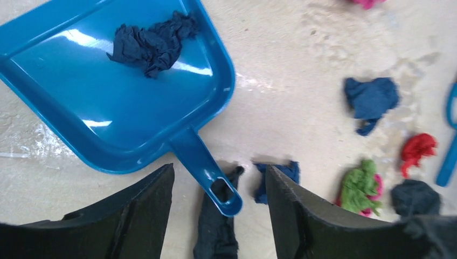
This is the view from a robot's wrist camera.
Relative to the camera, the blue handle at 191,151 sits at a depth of 173 mm.
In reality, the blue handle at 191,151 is 19 mm wide.
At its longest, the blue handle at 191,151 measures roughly 76 mm.
